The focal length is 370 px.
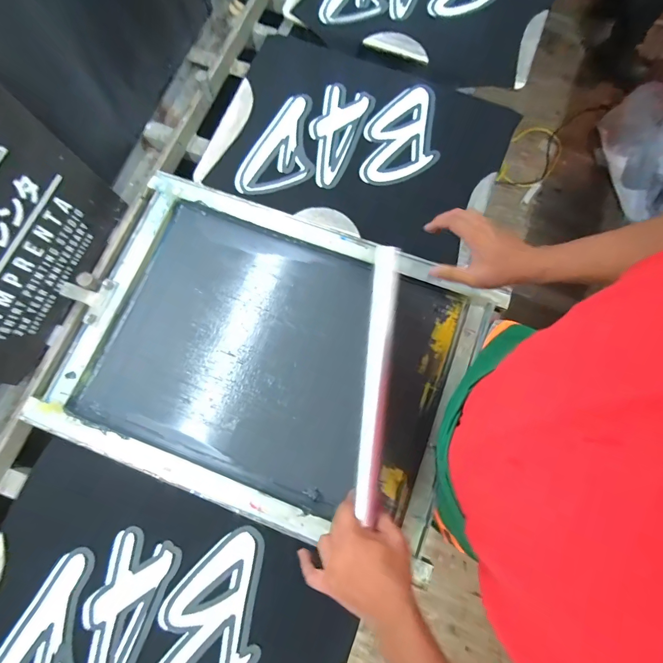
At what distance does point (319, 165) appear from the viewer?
73.2 centimetres

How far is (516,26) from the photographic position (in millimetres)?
1169

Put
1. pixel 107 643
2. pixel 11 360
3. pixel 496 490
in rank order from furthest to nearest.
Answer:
1. pixel 11 360
2. pixel 107 643
3. pixel 496 490

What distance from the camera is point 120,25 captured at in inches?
26.49

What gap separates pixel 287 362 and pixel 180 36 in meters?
0.739

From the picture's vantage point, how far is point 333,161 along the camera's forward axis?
2.393 ft

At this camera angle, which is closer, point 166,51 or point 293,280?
point 293,280

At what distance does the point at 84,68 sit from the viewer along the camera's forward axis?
24.49 inches

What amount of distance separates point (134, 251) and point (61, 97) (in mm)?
251

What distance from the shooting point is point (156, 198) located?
0.686m

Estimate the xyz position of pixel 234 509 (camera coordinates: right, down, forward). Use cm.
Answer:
(-14.6, 26.9, 56.3)

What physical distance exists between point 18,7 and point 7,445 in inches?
25.32

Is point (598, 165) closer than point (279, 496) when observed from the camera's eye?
No

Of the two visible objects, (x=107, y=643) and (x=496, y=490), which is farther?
(x=107, y=643)

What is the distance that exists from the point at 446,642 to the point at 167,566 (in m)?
1.147

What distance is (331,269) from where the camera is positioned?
660mm

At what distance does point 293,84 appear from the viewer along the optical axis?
87.4 cm

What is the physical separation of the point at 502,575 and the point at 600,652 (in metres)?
0.110

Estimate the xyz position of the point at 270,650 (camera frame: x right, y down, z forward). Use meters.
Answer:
(-0.090, 0.472, 0.551)

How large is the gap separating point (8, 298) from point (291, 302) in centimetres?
44.3

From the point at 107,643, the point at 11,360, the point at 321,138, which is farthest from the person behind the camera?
the point at 321,138

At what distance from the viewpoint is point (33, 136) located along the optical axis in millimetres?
545

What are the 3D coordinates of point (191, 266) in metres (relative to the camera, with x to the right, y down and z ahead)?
(-0.251, -0.117, 0.669)
